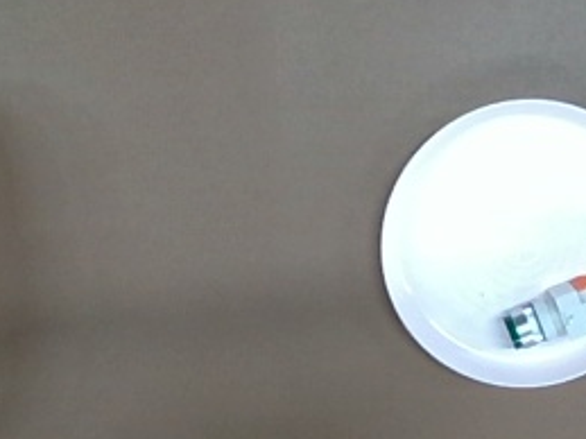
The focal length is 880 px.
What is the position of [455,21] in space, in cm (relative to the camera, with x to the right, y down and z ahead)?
(10.3, -12.3, 56.6)

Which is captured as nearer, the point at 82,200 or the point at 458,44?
the point at 458,44

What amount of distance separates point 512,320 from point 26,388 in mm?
347

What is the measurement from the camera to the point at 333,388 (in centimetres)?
59.7

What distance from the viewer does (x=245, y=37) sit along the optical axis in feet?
1.929

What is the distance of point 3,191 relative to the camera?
2.043ft

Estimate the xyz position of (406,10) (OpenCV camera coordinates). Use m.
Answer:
(0.072, -0.131, 0.571)

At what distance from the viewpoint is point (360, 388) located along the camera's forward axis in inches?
23.37

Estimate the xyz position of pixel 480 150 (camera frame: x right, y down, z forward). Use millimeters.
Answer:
(121, -43, 565)

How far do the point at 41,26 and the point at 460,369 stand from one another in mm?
357

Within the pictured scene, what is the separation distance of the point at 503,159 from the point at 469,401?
0.164m

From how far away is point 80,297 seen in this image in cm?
62.0

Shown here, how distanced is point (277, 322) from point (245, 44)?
184 mm

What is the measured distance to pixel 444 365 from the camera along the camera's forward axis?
1.851ft

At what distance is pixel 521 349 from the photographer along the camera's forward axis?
55.0 cm

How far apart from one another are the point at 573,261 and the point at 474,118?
0.370ft

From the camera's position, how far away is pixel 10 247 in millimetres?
625

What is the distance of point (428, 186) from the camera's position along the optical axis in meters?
0.571

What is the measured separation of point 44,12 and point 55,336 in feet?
0.714
